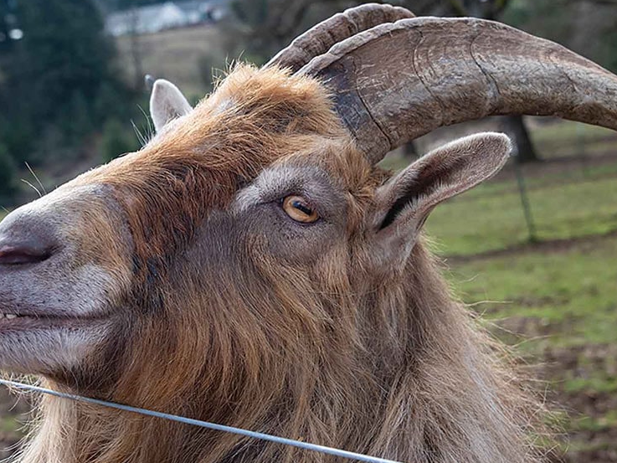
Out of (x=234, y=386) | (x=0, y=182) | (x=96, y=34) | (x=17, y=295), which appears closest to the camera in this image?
(x=17, y=295)

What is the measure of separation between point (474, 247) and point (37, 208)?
477 inches

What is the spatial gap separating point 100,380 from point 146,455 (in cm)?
33

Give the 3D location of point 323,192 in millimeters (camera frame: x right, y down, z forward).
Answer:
(49, -125, 2455)

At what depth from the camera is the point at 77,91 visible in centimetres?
4510

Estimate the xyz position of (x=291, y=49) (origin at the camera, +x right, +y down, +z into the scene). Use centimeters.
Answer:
(-6, -69, 286)

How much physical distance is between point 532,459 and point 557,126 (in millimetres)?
34217

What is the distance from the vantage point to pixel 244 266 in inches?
93.2

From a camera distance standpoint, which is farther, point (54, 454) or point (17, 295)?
point (54, 454)

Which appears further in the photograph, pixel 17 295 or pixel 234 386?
pixel 234 386

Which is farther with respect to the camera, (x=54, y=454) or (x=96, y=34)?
(x=96, y=34)

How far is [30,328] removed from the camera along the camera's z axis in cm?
201

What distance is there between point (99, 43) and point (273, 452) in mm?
46518

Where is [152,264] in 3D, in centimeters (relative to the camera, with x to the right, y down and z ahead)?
(-46, 10, 223)

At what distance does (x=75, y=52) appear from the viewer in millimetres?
45423

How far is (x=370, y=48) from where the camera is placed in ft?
8.52

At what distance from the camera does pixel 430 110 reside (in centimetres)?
255

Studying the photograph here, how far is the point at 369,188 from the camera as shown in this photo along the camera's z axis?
2.57 m

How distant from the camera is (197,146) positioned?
8.07ft

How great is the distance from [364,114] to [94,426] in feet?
4.50

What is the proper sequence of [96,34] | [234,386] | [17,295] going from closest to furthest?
[17,295] → [234,386] → [96,34]

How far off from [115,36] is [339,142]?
164 ft

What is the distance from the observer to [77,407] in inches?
95.5
